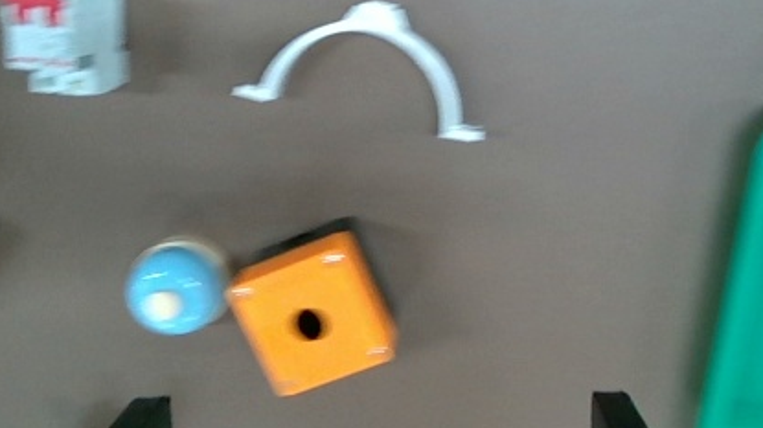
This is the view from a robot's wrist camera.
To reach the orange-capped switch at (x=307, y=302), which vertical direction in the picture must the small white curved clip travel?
Down.
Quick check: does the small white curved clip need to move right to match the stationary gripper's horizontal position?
Yes.
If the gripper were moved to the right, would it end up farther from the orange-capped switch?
Yes.
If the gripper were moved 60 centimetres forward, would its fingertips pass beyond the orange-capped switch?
Yes.
